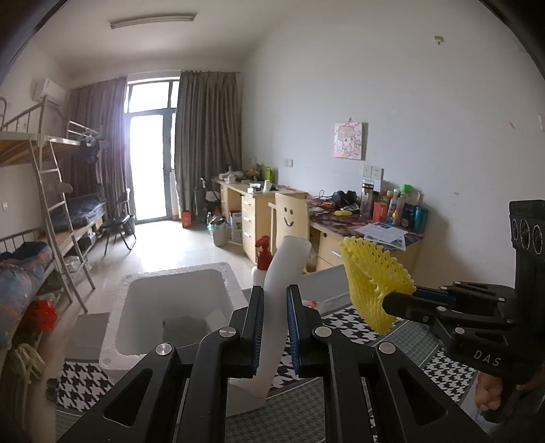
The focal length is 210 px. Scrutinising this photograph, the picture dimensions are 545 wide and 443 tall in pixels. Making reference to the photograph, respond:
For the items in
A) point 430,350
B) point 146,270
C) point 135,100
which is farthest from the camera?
point 135,100

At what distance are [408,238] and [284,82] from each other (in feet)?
7.345

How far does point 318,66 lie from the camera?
1486 millimetres

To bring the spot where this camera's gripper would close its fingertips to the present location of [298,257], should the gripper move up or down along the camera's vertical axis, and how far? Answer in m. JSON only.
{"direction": "up", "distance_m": 0.021}

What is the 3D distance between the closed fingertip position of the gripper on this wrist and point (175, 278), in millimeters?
211

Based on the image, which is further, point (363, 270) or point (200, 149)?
point (200, 149)

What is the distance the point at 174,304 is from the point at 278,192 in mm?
1831

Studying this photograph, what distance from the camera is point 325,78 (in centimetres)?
147.1

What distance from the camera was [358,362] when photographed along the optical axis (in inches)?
2.63

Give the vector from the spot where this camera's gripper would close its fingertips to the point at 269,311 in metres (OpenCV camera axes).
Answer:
(-0.002, 0.009, -0.011)

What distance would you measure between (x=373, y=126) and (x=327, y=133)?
505 millimetres

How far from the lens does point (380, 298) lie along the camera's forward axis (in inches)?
5.70

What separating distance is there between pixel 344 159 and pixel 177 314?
1.627 metres

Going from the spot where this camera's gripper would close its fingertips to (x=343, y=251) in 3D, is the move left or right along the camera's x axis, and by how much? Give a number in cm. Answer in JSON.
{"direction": "right", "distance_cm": 5.7}

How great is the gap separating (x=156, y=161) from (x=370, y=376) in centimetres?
395.8

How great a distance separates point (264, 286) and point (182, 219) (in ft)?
11.075

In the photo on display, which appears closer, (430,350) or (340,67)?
(430,350)

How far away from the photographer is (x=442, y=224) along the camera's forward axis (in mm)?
916

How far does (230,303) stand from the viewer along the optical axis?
0.803ft

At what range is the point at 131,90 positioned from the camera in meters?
2.366

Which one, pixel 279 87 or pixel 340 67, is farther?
pixel 279 87

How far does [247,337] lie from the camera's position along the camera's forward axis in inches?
3.17

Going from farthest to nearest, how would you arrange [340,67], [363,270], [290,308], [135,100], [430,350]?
[135,100] > [340,67] > [430,350] > [363,270] > [290,308]

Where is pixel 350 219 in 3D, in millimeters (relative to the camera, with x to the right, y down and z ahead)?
(450, -102, 1166)

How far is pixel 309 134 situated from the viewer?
6.118ft

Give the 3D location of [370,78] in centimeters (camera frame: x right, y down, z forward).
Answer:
(71.5, -117.1, 108.4)

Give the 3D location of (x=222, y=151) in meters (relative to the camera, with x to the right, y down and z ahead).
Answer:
(-0.911, -1.541, 3.480)
